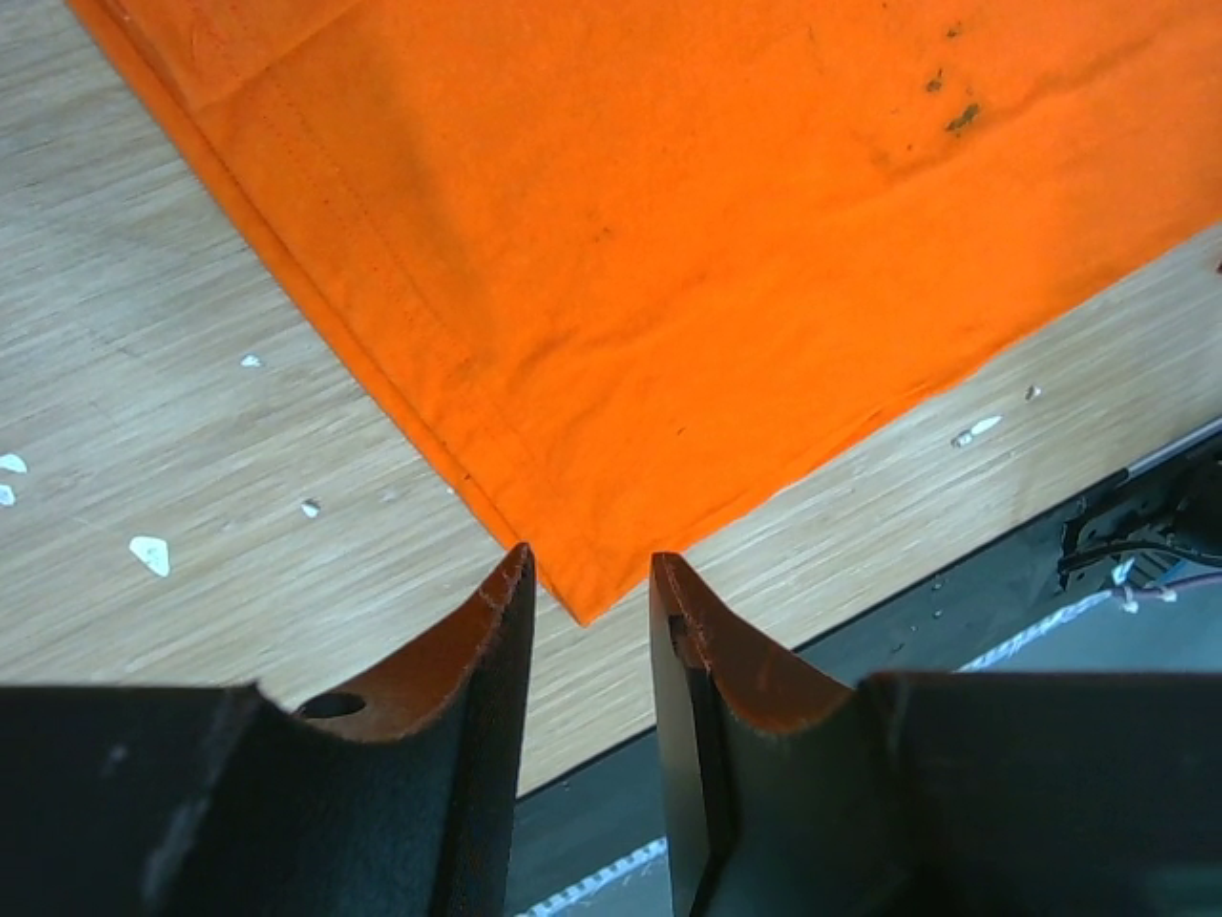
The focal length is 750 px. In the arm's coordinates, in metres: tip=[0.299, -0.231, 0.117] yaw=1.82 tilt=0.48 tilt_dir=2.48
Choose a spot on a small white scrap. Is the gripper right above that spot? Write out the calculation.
Small white scrap: at (149, 549)
Where the gripper would land: (469, 350)
Gap right in the image ≈ -0.102 m
Gap up in the image ≈ -0.049 m
Image right, in the arm's axes = (cos(yaw), sin(yaw)) = (cos(1.82), sin(1.82)) = (-0.247, 0.969)
Image up, in the arm's axes = (-sin(yaw), cos(yaw)) = (-0.969, -0.247)
Move = gap right * image right + gap up * image up = -0.102 * (-0.247, 0.969) + (-0.049) * (-0.969, -0.247) = (0.073, -0.087) m
New position = tip + move = (0.299, -0.231) + (0.073, -0.087) = (0.372, -0.318) m
Distance to move = sqrt(0.073^2 + (-0.087)^2) = 0.114 m
Lined up (within 0.02 m)? 0.114 >= 0.02, so no
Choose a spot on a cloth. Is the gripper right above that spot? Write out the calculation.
Cloth: at (638, 253)
Where the gripper would land: (469, 350)
Gap right in the image ≈ 0.055 m
Gap up in the image ≈ 0.024 m
Image right, in the arm's axes = (cos(yaw), sin(yaw)) = (cos(1.82), sin(1.82)) = (-0.247, 0.969)
Image up, in the arm's axes = (-sin(yaw), cos(yaw)) = (-0.969, -0.247)
Move = gap right * image right + gap up * image up = 0.055 * (-0.247, 0.969) + 0.024 * (-0.969, -0.247) = (-0.037, 0.047) m
New position = tip + move = (0.299, -0.231) + (-0.037, 0.047) = (0.262, -0.184) m
Distance to move = sqrt((-0.037)^2 + 0.047^2) = 0.060 m
Lined up (within 0.02 m)? 0.060 >= 0.02, so no
